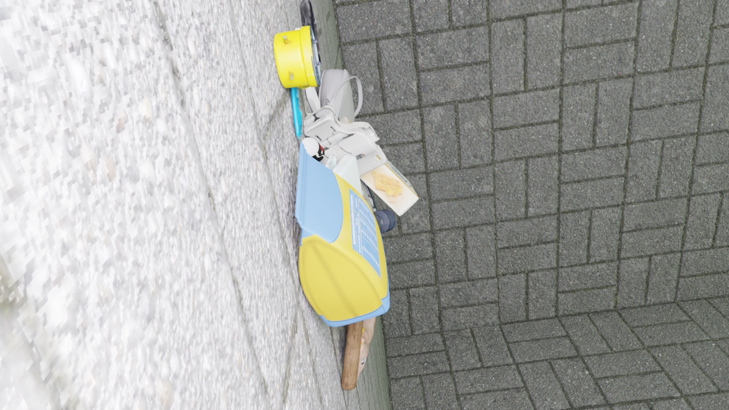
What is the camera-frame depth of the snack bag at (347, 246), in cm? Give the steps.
Edges: (303, 145), (328, 325)
Real size across the view: about 24.3 cm
Apparent size = sqrt((328 - 303)^2 + (325 - 145)^2) = 182 px
Focal length: about 520 px
Distance = focal length * real size / apparent size = 520 * 24.3 / 182 = 69.4 cm
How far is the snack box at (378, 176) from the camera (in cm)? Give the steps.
Edges: (340, 121), (407, 210)
Real size across the view: about 22.8 cm
Apparent size = sqrt((407 - 340)^2 + (210 - 121)^2) = 111 px
Distance = focal length * real size / apparent size = 520 * 22.8 / 111 = 106.8 cm
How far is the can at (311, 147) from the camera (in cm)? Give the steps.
Edges: (304, 137), (322, 159)
Real size across the view: about 4.5 cm
Apparent size = sqrt((322 - 304)^2 + (159 - 137)^2) = 28 px
Distance = focal length * real size / apparent size = 520 * 4.5 / 28 = 83.6 cm
